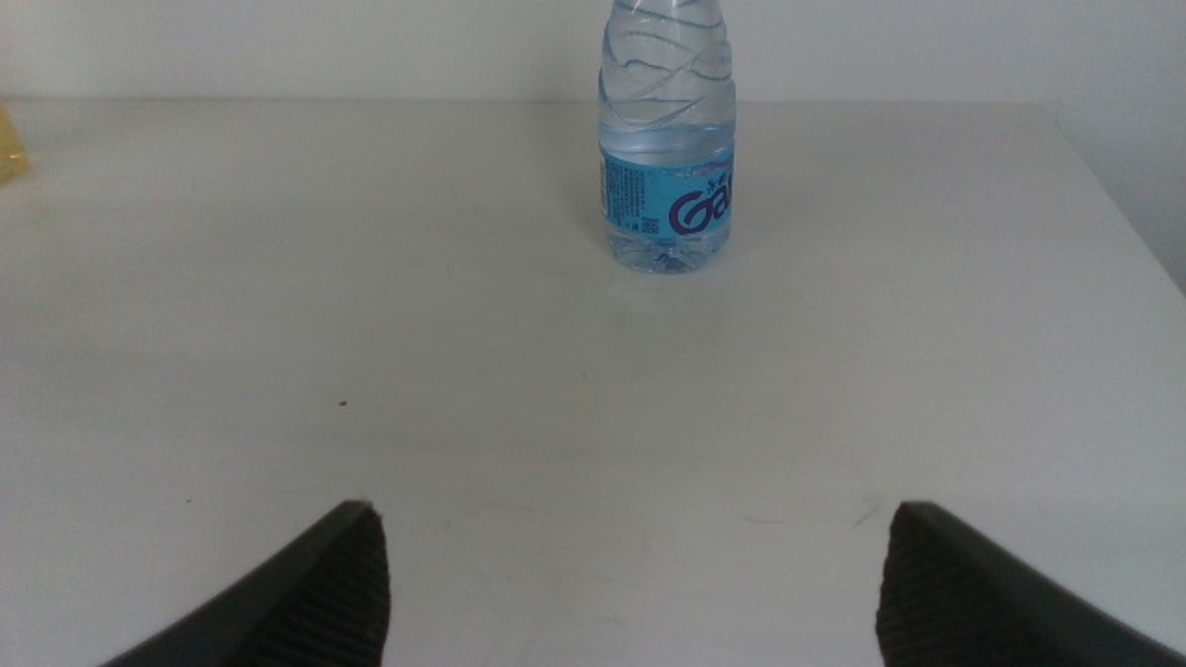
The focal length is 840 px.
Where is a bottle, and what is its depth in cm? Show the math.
Position in the image: (669, 93)
Endpoints: (599, 137), (732, 137)
Apparent size = 732 - 599 = 133 px
Physical size ~ 6.4 cm
Distance = focal length * physical size / apparent size = 840 * 6.4 / 133 = 40.4 cm
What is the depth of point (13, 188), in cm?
54.3
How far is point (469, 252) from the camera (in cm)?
45.4
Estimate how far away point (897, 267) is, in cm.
42.4
